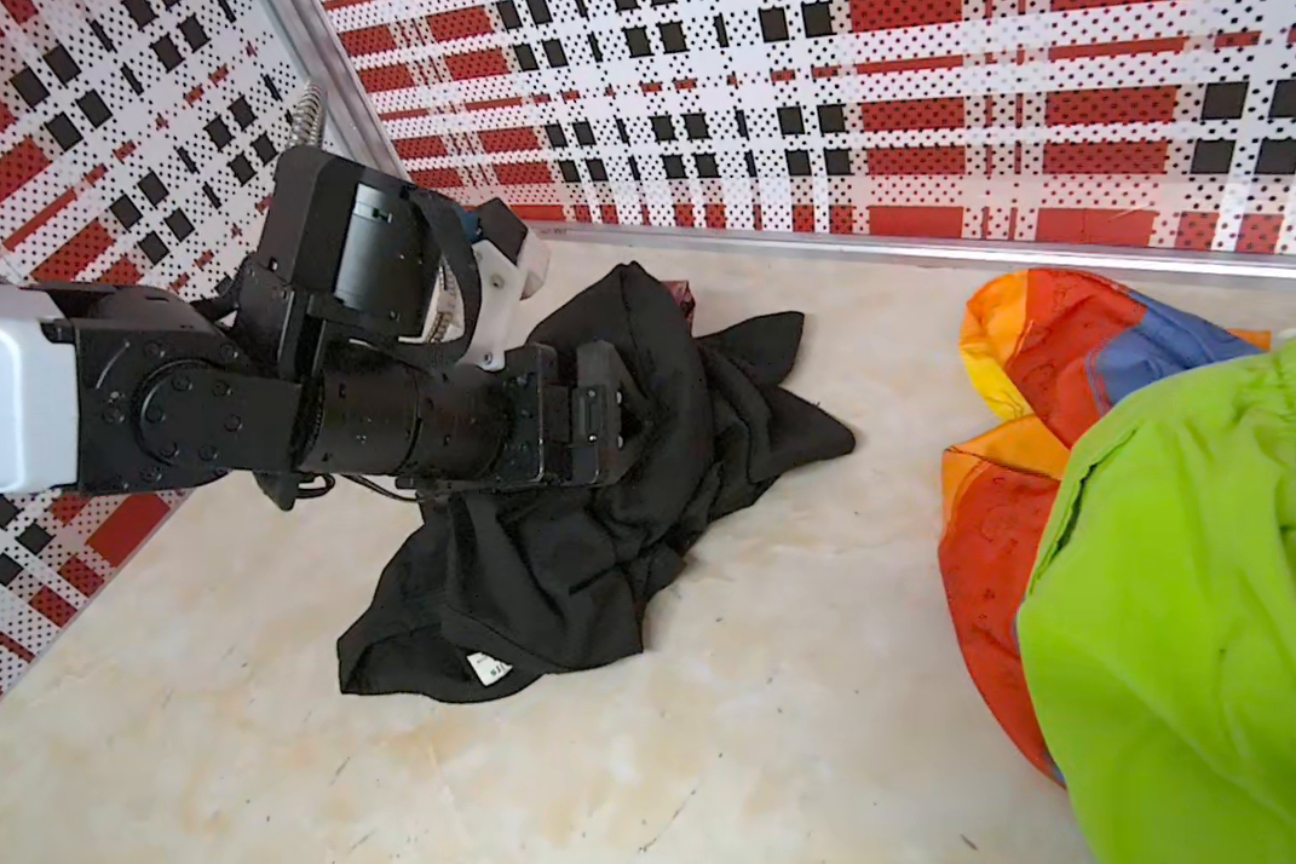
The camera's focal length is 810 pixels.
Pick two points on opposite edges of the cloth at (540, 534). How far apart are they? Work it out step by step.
Real span ≈ 33.8 cm
Edge pixels: (375, 693), (770, 314)
Apparent span = √((770 − 375)² + (693 − 314)²) = 547 px
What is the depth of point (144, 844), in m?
0.473
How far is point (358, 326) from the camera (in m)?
0.336
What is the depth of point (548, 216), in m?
0.805
